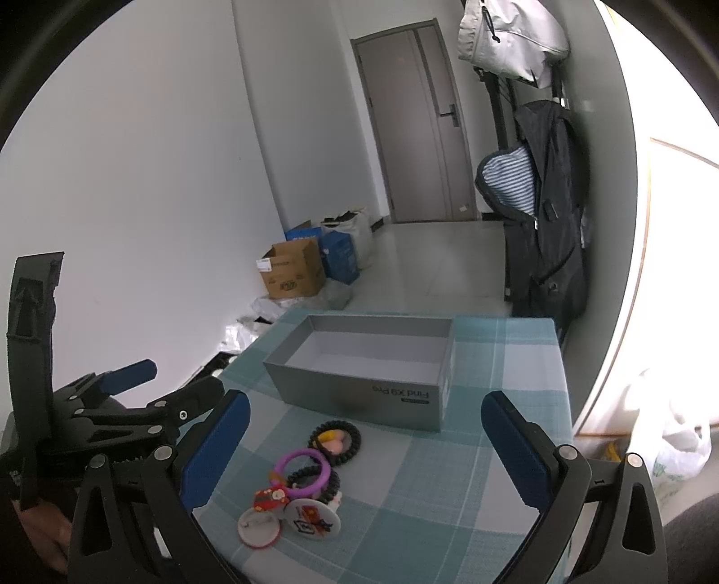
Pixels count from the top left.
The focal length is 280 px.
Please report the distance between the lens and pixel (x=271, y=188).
1.325 meters

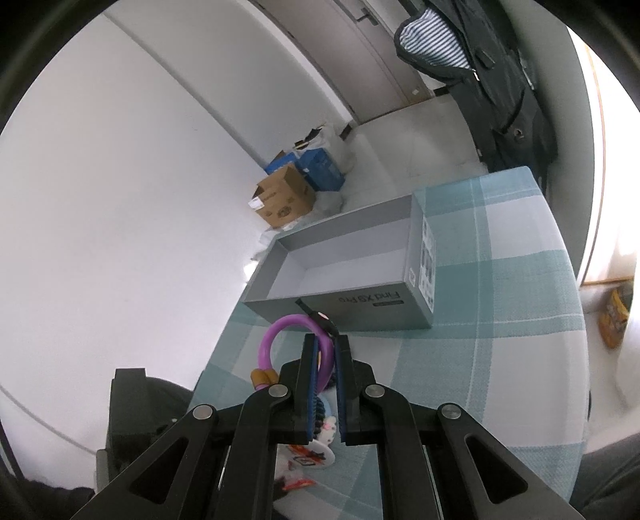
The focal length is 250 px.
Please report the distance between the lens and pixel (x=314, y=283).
0.303 meters

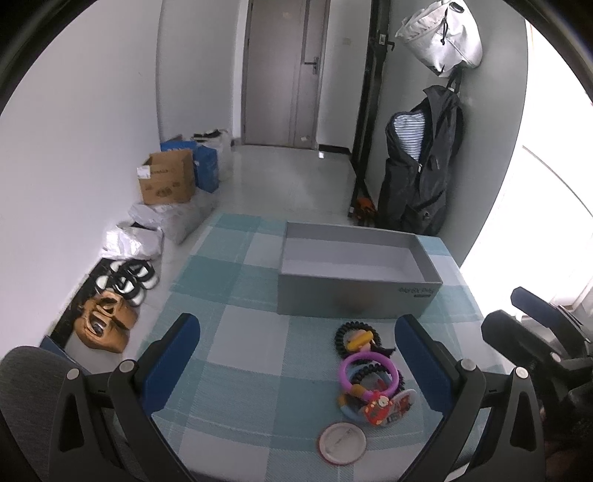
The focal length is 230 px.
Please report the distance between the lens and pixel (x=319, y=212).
1.271 meters

